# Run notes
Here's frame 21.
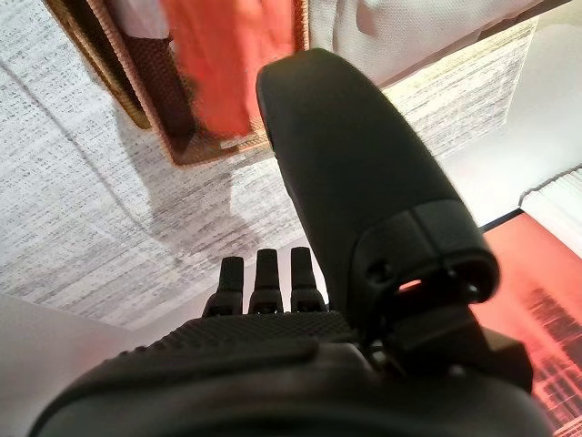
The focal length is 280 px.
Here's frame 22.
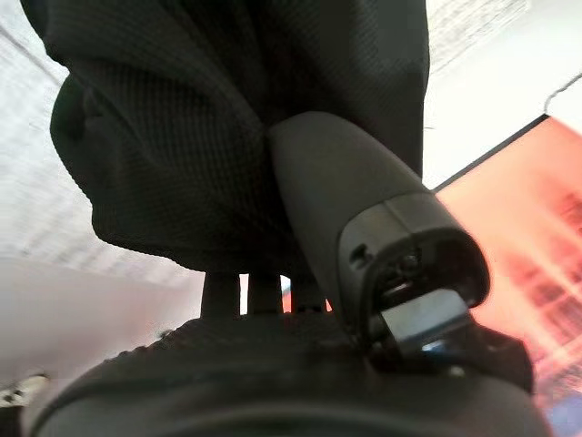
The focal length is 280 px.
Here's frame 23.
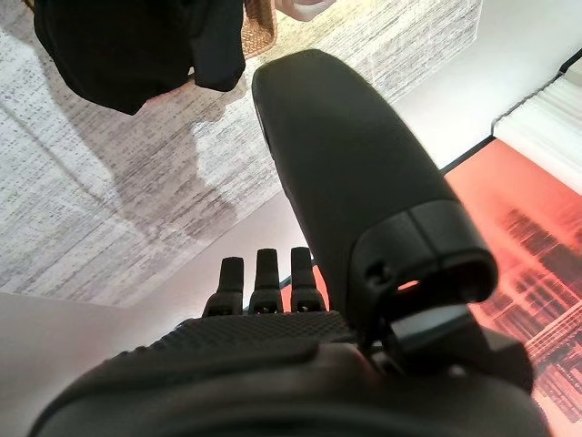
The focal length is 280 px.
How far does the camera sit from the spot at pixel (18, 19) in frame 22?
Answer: 54.8 centimeters.
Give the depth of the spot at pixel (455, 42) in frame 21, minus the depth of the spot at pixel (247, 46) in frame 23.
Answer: -10.0 centimeters.
